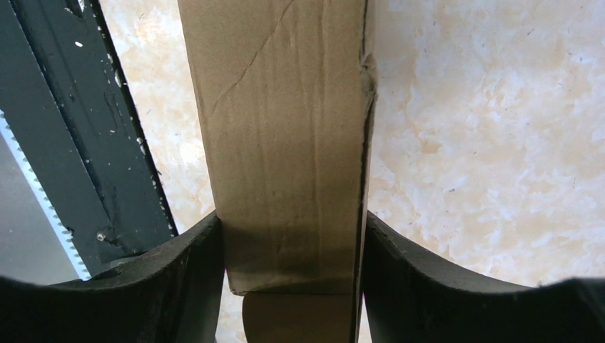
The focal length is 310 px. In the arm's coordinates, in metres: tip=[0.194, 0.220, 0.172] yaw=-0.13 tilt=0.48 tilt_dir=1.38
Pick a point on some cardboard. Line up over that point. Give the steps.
Cardboard: pixel (280, 51)
Where the gripper would land: (294, 216)
Error right in the picture ≈ -0.005 m
Error up in the picture ≈ 0.074 m
Picture right, in the arm's axes = (cos(yaw), sin(yaw)) = (cos(-0.13), sin(-0.13)) = (0.992, -0.130)
Picture up, in the arm's axes = (-sin(yaw), cos(yaw)) = (0.130, 0.992)
Move = error right * picture right + error up * picture up = -0.005 * (0.992, -0.130) + 0.074 * (0.130, 0.992) = (0.005, 0.074) m
New position = tip + move = (0.194, 0.220) + (0.005, 0.074) = (0.199, 0.294) m
Length of the move = sqrt(0.005^2 + 0.074^2) = 0.074 m
Lined up before the move (within 0.02 m)? 0.074 >= 0.02, so no
